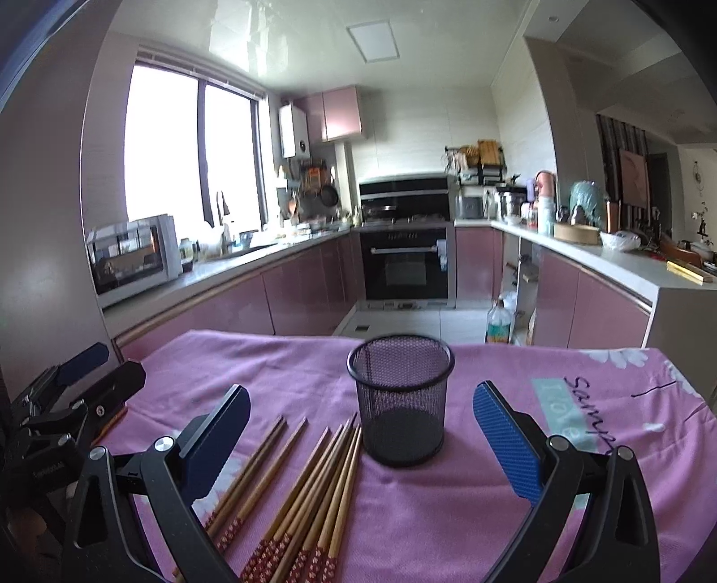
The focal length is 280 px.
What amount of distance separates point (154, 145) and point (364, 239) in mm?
1831

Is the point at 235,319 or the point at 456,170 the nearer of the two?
the point at 235,319

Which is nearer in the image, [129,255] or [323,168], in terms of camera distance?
[129,255]

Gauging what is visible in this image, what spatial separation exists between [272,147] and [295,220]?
0.73 meters

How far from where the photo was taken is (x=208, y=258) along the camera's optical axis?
55.07 inches

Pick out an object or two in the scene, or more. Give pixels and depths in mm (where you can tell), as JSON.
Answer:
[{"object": "bottle", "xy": [498, 324], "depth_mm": 1606}, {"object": "chopsticks", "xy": [309, 484], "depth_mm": 202}, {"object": "oven", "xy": [405, 264], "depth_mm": 2363}, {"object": "black mesh cup", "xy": [400, 399]}]

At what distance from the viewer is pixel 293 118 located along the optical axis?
2.06 metres

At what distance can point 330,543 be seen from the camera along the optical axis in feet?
0.49

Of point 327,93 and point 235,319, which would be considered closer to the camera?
point 235,319

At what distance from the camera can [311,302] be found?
1.64 m

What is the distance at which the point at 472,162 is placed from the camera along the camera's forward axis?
2.29 meters

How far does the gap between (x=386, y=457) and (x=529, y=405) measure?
0.568 ft

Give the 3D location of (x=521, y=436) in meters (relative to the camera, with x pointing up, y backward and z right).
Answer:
(-0.041, -0.070, 0.052)

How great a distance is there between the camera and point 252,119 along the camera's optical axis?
190.8 centimetres

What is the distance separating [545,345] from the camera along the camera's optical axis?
106.5 centimetres

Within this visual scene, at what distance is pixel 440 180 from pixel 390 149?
0.63m

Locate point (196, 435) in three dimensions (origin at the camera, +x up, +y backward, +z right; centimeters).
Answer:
(-4.1, -7.2, -5.4)

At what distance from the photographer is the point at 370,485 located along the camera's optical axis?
0.20 meters
